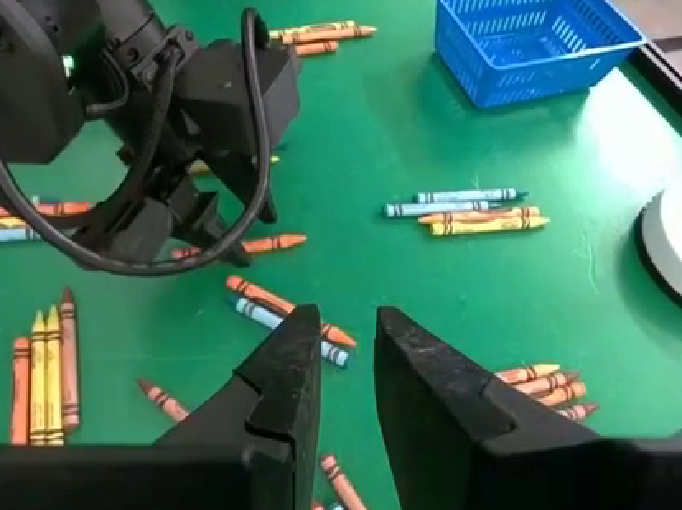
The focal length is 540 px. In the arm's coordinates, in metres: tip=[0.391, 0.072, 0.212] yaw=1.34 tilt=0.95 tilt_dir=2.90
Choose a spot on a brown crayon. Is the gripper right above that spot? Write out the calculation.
Brown crayon: at (330, 464)
Going straight down, the gripper lands at: (320, 501)
Offset right in the image ≈ 0.006 m
Offset up in the image ≈ 0.018 m
Image right, in the arm's axes = (cos(yaw), sin(yaw)) = (cos(1.34), sin(1.34)) = (0.229, 0.973)
Image up, in the arm's axes = (-sin(yaw), cos(yaw)) = (-0.973, 0.229)
Move = offset right × image right + offset up × image up = 0.006 × (0.229, 0.973) + 0.018 × (-0.973, 0.229) = (-0.016, 0.010) m
Goal = tip + move = (0.391, 0.072) + (-0.016, 0.010) = (0.375, 0.082) m
Length of the move = √((-0.016)² + 0.010²) = 0.019 m
Lined up (within 0.02 m)? 0.019 < 0.02, so yes
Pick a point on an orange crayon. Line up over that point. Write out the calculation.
Orange crayon: at (241, 287)
Going straight down, the gripper lands at: (320, 501)
Offset right in the image ≈ -0.050 m
Offset up in the image ≈ 0.127 m
Image right, in the arm's axes = (cos(yaw), sin(yaw)) = (cos(1.34), sin(1.34)) = (0.229, 0.973)
Image up, in the arm's axes = (-sin(yaw), cos(yaw)) = (-0.973, 0.229)
Move = offset right × image right + offset up × image up = -0.050 × (0.229, 0.973) + 0.127 × (-0.973, 0.229) = (-0.135, -0.020) m
Goal = tip + move = (0.391, 0.072) + (-0.135, -0.020) = (0.256, 0.052) m
Length of the move = √((-0.135)² + (-0.020)²) = 0.136 m
Lined up already (within 0.02 m)? 0.136 ≥ 0.02, so no
